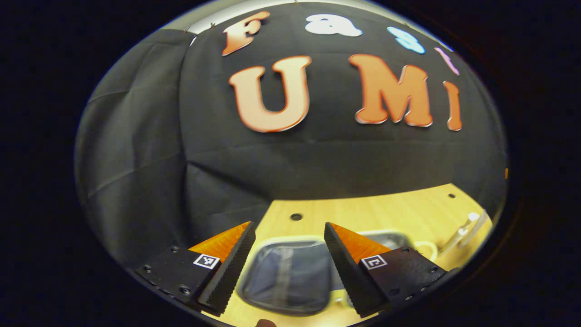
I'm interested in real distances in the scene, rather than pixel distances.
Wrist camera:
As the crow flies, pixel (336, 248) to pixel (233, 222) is 803 mm.
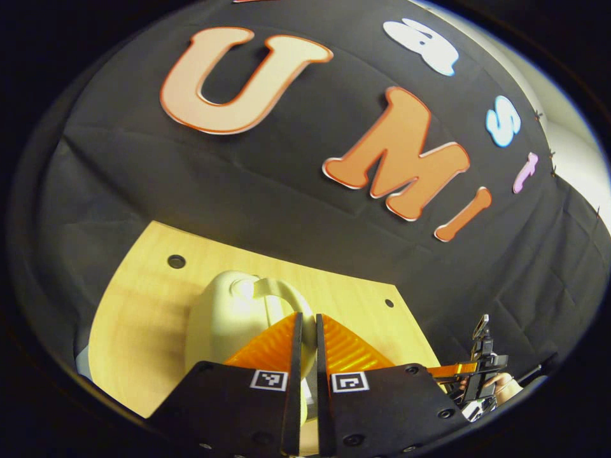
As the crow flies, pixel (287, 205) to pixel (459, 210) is 613 mm.
